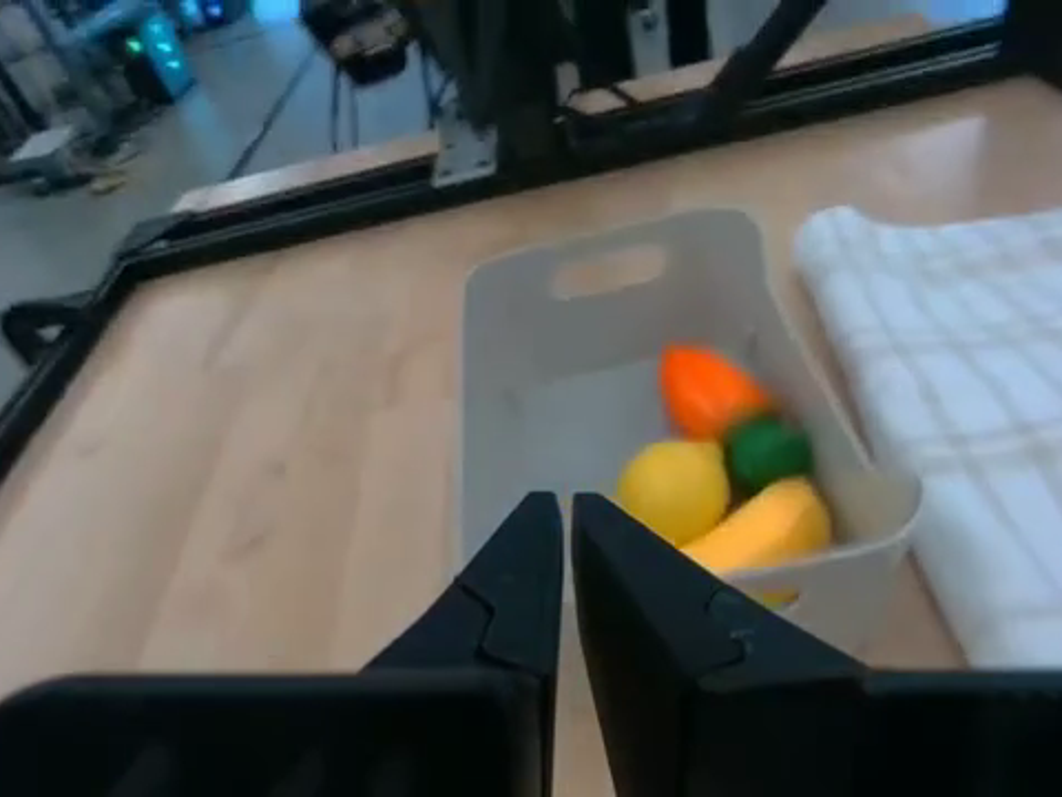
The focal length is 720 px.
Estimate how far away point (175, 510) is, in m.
0.394
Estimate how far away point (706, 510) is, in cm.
27.2
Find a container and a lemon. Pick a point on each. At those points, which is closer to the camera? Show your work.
Container: pixel (578, 306), depth: about 34.7 cm
Lemon: pixel (671, 488), depth: about 27.6 cm
Compare the depths: 27.6 < 34.7
Closer: lemon
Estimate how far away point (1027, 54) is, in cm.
50.0
